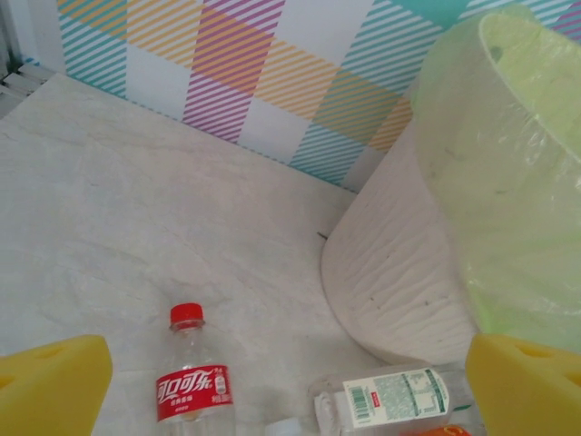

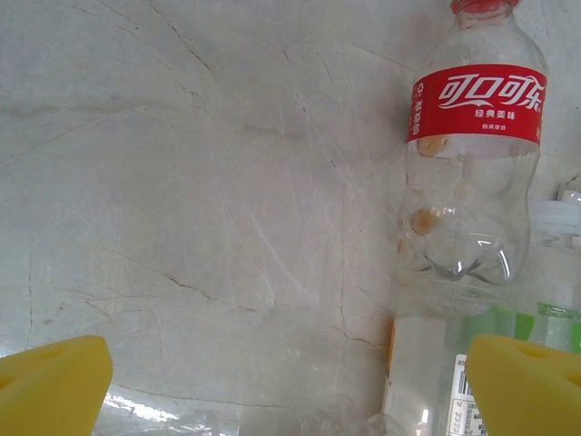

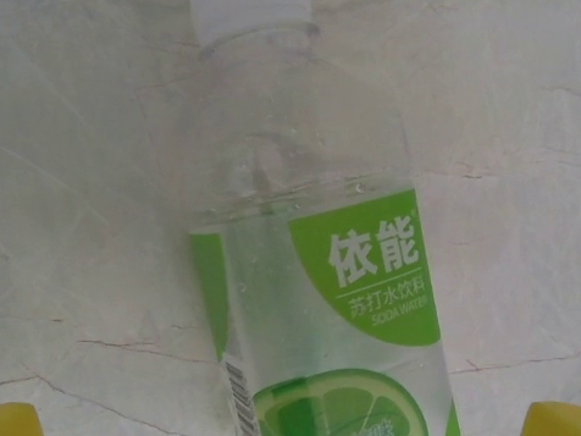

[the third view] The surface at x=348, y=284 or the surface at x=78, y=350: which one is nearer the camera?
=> surface at x=348, y=284
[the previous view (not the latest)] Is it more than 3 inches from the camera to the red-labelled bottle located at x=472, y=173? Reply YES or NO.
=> YES
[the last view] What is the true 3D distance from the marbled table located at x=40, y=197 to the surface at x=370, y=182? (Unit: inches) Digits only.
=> 3.7
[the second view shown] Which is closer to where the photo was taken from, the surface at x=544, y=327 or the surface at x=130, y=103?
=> surface at x=130, y=103
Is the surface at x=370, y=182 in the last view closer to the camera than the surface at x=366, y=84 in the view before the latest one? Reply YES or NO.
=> YES
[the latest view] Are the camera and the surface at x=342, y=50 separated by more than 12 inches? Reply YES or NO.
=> NO
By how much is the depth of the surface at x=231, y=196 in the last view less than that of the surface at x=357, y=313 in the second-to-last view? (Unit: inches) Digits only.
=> 3.6
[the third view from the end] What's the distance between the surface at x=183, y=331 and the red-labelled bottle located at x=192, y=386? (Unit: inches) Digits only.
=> 2.3
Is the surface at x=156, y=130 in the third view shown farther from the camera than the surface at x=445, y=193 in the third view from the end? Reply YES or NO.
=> NO
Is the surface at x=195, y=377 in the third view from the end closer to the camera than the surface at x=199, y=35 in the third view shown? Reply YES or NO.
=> NO
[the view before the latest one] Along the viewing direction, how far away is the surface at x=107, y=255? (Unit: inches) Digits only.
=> 6.2
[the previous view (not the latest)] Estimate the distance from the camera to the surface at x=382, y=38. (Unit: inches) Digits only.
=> 7.8
